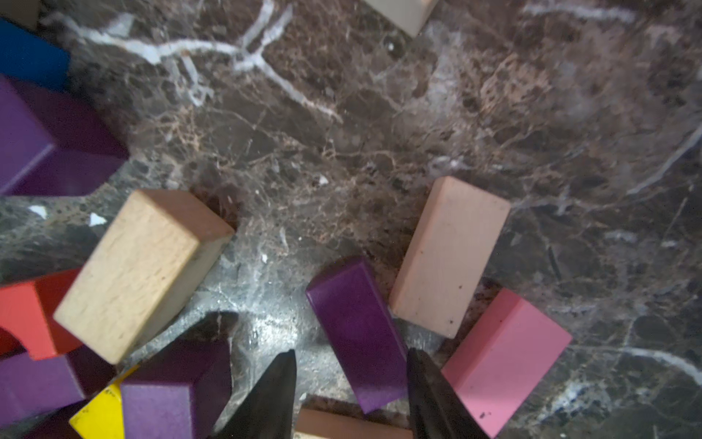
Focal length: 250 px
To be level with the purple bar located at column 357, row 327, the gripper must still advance 1 centimeter.
